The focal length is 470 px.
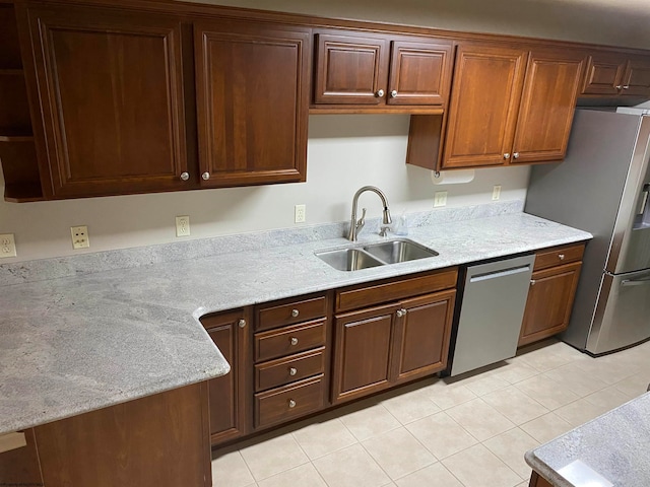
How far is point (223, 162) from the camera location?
6.79 feet

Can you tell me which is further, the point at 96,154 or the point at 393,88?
the point at 393,88

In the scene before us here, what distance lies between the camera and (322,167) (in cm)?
269

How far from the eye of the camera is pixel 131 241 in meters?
2.31

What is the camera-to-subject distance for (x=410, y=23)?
105 inches

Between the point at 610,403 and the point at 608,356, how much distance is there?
1.98 feet

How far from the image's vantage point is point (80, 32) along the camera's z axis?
5.49 feet

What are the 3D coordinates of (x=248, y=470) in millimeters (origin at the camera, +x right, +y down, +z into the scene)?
(-366, 1082, 2256)

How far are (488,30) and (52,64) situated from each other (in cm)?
245

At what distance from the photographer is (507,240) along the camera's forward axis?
294cm

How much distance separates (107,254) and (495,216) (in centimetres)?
260

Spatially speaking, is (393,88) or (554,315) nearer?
(393,88)

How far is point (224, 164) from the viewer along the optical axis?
6.81 feet

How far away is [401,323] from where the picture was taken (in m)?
2.58

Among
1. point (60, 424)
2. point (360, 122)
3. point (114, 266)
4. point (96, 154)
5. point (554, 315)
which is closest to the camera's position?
point (60, 424)

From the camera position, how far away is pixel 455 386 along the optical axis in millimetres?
2936

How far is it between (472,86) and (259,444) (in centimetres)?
222

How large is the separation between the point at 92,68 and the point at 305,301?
4.25 ft

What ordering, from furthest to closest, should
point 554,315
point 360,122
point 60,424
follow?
1. point 554,315
2. point 360,122
3. point 60,424

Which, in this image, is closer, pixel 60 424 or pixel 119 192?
pixel 60 424

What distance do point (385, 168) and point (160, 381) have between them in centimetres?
189

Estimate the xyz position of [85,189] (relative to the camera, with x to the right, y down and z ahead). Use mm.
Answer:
(-933, -212, 1847)

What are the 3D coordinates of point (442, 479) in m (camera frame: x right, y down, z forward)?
(0.56, 1.12, 2.24)
